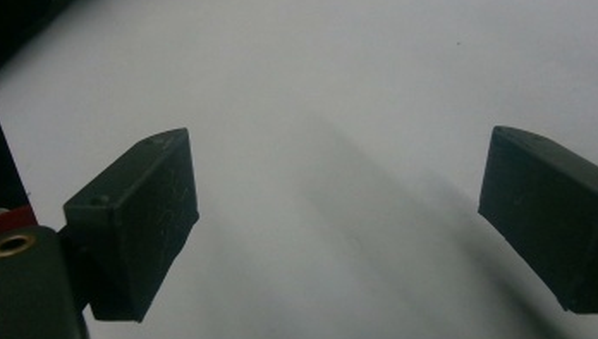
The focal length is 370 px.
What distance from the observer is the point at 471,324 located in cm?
10.3

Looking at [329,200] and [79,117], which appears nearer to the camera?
[329,200]

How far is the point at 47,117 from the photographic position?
9.04 inches

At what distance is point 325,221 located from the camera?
0.436 ft

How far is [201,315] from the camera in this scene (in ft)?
0.443

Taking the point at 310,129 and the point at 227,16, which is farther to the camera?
the point at 227,16

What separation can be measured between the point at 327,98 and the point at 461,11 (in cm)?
6.6

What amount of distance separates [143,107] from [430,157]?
149 mm

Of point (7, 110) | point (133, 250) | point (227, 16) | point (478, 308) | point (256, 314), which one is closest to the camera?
point (133, 250)

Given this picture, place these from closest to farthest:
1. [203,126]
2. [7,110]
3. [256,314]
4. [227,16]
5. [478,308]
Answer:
1. [478,308]
2. [256,314]
3. [203,126]
4. [227,16]
5. [7,110]

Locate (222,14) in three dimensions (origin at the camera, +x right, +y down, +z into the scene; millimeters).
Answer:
(-43, -87, 208)

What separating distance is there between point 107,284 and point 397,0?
0.156 metres

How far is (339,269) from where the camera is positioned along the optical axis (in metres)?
0.123

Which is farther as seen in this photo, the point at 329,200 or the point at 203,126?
the point at 203,126

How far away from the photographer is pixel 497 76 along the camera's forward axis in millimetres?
130

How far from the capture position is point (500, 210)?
0.291 feet

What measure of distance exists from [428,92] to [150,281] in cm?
11.2

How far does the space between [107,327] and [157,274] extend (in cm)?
8.7

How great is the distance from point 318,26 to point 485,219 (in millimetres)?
115

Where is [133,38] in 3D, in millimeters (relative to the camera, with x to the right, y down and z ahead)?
(-103, -81, 232)

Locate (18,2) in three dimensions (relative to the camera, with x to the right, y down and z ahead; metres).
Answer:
(-0.205, -0.122, 0.274)

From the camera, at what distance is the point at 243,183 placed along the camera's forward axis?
15.4 centimetres

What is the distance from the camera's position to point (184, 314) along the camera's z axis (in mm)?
138
